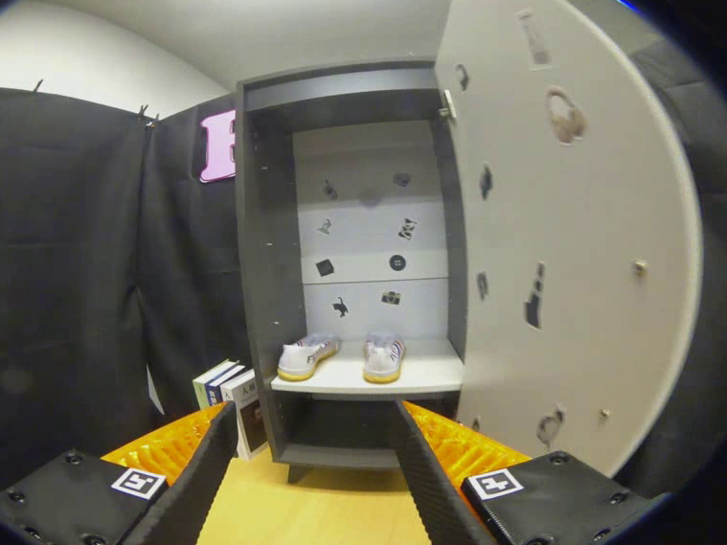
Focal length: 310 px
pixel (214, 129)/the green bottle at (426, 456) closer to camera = not in frame
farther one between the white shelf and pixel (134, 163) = pixel (134, 163)
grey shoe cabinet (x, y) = (261, 270)
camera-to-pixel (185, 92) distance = 1.165 metres
